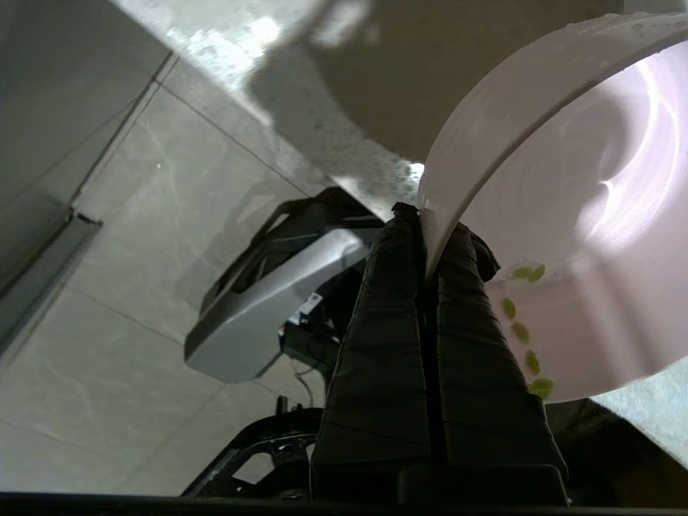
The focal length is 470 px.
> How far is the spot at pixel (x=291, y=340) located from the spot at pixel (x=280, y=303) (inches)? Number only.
7.0
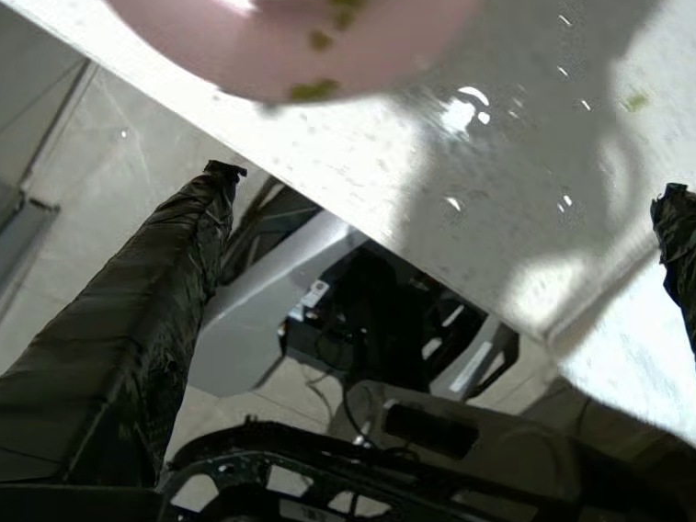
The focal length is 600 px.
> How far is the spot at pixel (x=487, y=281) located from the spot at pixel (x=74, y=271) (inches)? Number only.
49.4
